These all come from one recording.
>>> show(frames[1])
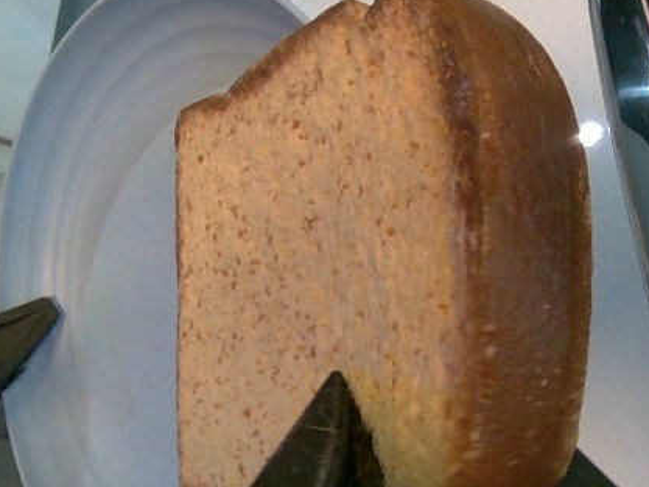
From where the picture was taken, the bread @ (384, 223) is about 0.084 metres away.
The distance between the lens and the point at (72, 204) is 0.263 metres.
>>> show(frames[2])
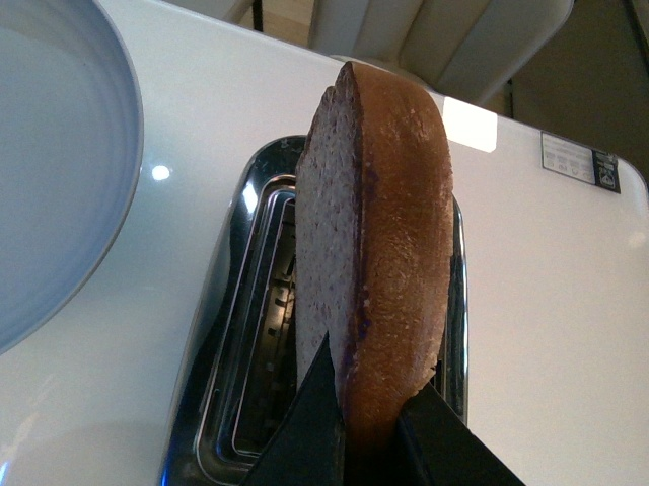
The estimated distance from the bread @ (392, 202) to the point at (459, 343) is 0.190 metres.
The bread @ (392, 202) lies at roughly 0.072 metres from the camera.
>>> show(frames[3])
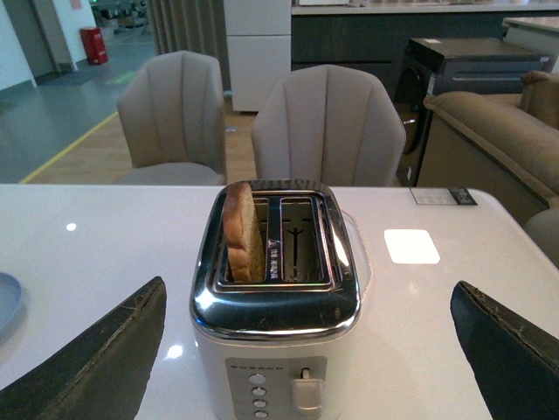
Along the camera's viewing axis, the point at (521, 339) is 0.075 metres out.
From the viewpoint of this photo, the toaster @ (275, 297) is 0.295 metres away.
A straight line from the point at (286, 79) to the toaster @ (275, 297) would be 0.990 metres long.
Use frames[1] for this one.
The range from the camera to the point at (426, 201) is 0.072 metres.
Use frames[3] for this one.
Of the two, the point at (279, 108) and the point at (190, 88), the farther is the point at (190, 88).
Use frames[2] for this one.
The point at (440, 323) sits 0.076 metres from the camera.
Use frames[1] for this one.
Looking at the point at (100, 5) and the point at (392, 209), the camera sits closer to the point at (392, 209).
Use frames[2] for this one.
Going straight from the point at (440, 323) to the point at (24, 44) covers 0.222 metres.
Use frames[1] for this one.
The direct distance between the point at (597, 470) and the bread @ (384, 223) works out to 0.041 metres.
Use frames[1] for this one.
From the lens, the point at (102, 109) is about 0.241 metres away.
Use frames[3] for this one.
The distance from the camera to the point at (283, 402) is 0.316 metres.
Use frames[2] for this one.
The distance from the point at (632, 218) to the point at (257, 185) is 0.606 metres.
